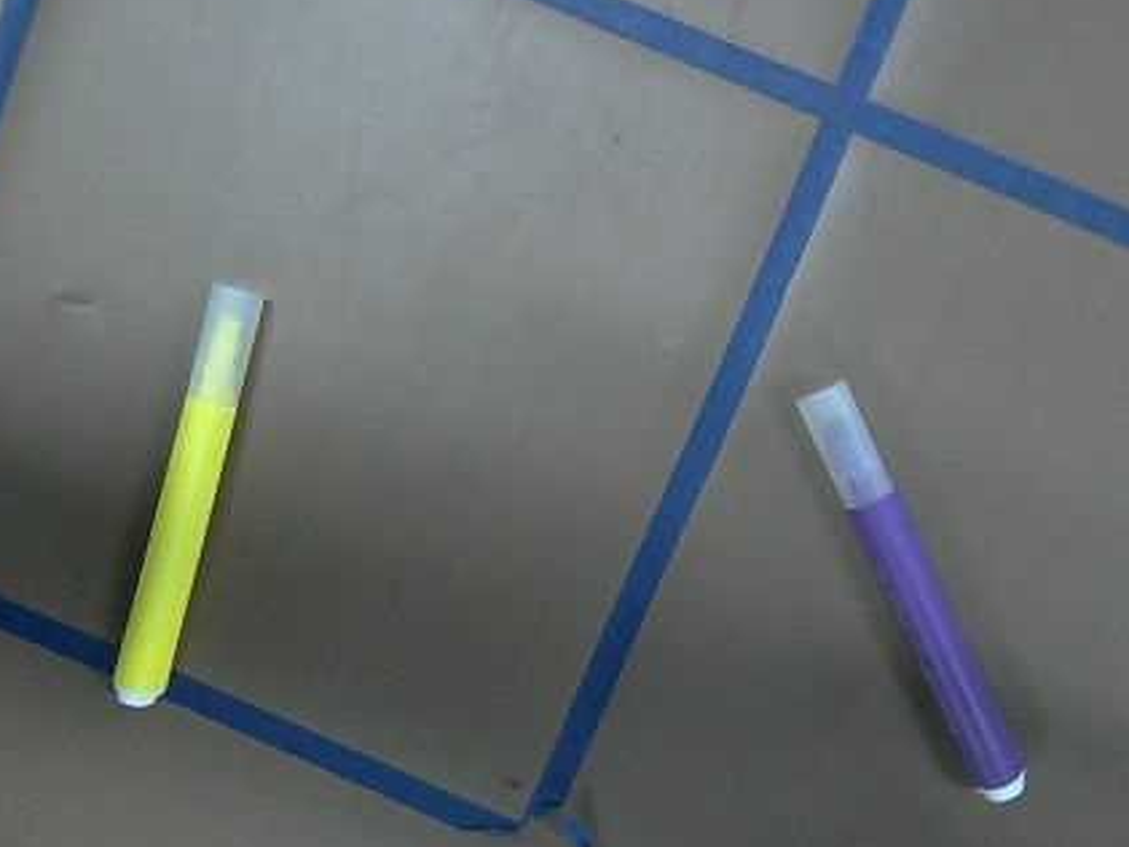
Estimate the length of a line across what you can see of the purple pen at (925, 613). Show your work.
True size ≈ 13.4 cm
Edge pixels: (820, 389), (1012, 797)
Apparent size = √((1012 - 820)² + (797 - 389)²) = 451 px
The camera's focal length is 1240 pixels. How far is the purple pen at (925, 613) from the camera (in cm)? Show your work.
Depth = focal length × true size / apparent size = 1240 × 13.4 / 451 = 36.8 cm
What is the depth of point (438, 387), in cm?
37.3
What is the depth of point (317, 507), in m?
0.380
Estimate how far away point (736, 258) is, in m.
0.362
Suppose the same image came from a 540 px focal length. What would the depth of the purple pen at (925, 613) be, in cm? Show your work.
Depth = focal length × true size / apparent size = 540 × 13.4 / 451 = 16.0 cm
